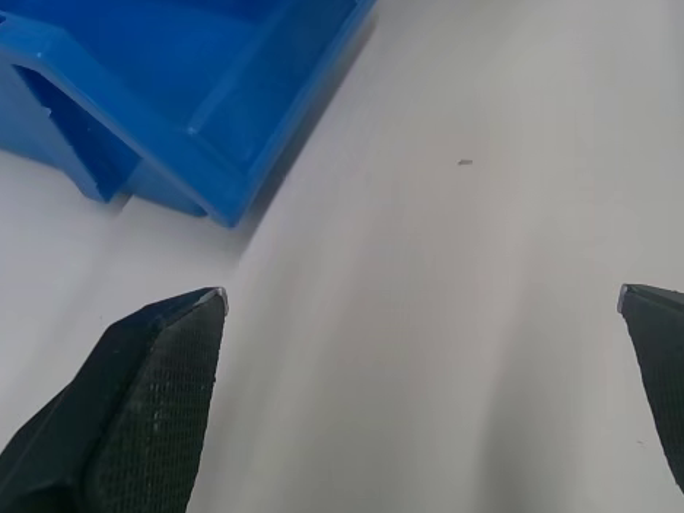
point column 117, row 124 observed depth:
15.5 centimeters
point column 334, row 384 observed depth:
17.3 centimeters
point column 442, row 182 observed depth:
20.9 centimeters
point column 444, row 161 observed depth:
21.4 centimeters
point column 131, row 239 observed depth:
20.8 centimeters
point column 455, row 295 observed depth:
18.4 centimeters
